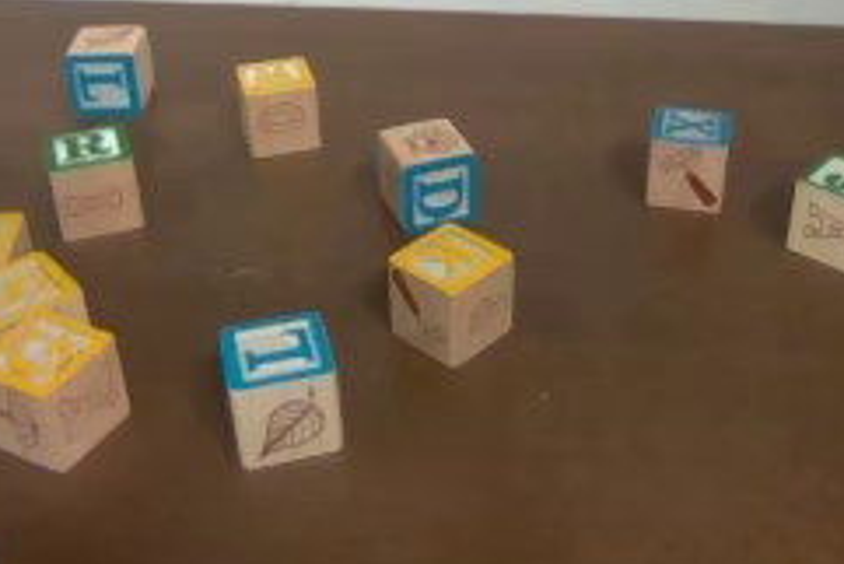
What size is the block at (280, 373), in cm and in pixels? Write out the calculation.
True span ≈ 4.1 cm
Opposite edges: (271, 322), (297, 459)
Apparent span = √((297 - 271)² + (459 - 322)²) = 139 px
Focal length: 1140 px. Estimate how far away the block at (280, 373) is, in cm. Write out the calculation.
Distance from the camera = focal length × true span / apparent span = 1140 × 4.1 / 139 = 33.6 cm
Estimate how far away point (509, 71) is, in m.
0.568
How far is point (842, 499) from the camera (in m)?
0.326
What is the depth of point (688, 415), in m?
0.356
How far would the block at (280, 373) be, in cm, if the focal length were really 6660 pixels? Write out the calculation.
Distance from the camera = focal length × true span / apparent span = 6660 × 4.1 / 139 = 196.4 cm
